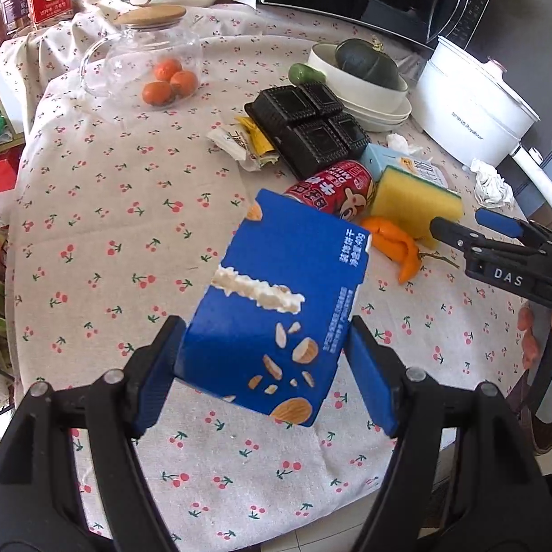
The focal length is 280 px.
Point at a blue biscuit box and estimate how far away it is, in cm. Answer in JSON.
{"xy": [266, 333], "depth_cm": 10.0}
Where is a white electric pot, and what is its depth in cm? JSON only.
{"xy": [464, 104], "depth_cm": 29.3}
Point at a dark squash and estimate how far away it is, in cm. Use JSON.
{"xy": [356, 57], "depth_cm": 28.7}
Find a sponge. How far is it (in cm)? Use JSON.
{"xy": [406, 199], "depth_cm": 22.0}
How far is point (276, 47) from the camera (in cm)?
38.7
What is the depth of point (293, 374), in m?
0.094
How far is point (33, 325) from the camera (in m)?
0.158
